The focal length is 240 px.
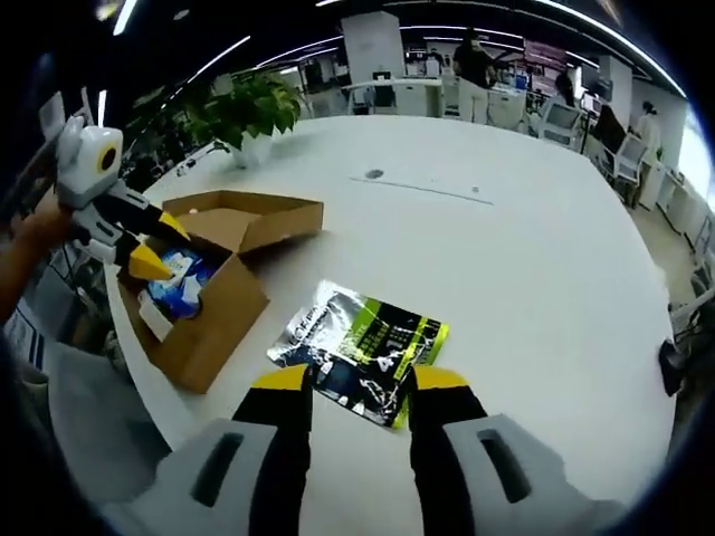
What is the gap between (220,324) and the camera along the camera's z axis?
0.22m

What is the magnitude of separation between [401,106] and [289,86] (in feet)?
8.43

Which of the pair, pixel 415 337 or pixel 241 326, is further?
pixel 241 326

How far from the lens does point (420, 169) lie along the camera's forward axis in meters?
0.47

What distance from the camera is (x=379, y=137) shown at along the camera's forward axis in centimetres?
65.6

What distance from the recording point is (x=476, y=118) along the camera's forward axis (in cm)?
198.5

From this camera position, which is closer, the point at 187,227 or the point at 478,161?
the point at 187,227

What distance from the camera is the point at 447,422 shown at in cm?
6.0

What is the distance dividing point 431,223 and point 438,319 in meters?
0.16

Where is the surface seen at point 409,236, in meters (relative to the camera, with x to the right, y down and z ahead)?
(0.073, -0.040, 0.333)

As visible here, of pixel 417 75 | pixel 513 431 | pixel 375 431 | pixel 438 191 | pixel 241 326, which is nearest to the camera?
pixel 513 431

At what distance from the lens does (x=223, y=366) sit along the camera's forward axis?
0.756 feet

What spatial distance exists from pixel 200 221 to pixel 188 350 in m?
0.25

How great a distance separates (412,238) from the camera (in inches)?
12.93

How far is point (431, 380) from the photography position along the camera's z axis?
8.7 centimetres

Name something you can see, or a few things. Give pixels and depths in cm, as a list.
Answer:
- potted plant (248,112): 51.5 cm
- round white desk (524,256): 27.4 cm
- flat glossy bag (358,346): 22.9 cm
- shoe box (207,295): 19.9 cm

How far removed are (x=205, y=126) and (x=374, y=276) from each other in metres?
0.68

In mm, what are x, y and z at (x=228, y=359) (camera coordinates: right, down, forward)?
(-158, 115, 237)
